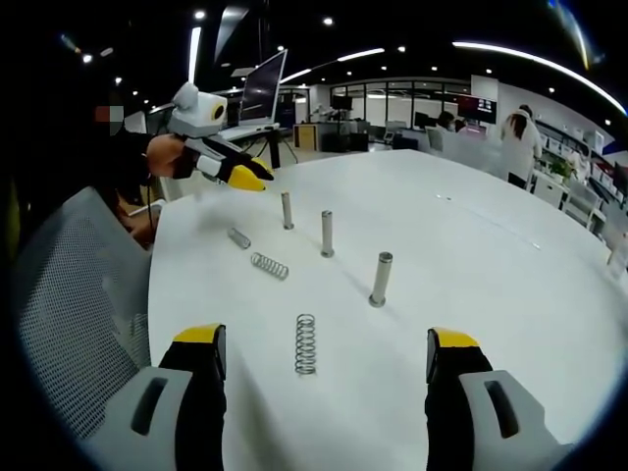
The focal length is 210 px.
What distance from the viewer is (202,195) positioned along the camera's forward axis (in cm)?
48.5

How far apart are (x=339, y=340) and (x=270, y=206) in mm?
300

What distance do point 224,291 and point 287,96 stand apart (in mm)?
6321

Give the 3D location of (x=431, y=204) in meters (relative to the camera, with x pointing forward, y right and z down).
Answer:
(0.391, 0.230, -0.073)

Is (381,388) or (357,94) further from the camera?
(357,94)

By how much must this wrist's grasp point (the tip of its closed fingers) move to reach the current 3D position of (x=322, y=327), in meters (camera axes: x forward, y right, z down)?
(0.049, -0.004, 0.017)

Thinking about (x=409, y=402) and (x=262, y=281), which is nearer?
(x=409, y=402)

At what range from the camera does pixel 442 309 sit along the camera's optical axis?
0.582 feet

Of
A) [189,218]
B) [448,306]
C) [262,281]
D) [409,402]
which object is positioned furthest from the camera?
[189,218]

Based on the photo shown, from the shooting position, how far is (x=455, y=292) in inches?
7.61

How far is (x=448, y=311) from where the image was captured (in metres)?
0.174

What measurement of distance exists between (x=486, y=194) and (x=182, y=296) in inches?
28.94

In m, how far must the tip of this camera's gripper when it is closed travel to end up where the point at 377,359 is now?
0.057

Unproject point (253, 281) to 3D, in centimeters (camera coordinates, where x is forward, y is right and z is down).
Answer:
(22.5, -7.8, 4.8)

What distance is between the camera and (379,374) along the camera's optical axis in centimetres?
13.2

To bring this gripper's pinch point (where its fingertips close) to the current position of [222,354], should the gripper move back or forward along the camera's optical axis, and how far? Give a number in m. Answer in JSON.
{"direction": "back", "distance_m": 0.048}

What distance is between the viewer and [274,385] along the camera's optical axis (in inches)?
5.01

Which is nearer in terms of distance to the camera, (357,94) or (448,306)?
(448,306)

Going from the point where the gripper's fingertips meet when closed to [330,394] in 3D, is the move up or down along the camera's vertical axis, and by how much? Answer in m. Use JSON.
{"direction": "down", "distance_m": 0.052}

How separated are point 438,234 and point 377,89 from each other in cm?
621.8

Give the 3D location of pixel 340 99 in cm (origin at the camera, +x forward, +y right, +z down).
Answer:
(390.3, 43.0, -314.5)

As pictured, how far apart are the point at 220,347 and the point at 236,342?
0.097 m

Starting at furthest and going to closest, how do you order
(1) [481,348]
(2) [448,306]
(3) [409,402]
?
(2) [448,306] → (1) [481,348] → (3) [409,402]

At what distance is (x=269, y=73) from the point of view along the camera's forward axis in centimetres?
47.6

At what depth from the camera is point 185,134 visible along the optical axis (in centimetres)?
21.0

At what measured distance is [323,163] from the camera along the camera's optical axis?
0.693 meters

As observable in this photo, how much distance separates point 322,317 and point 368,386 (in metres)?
0.078
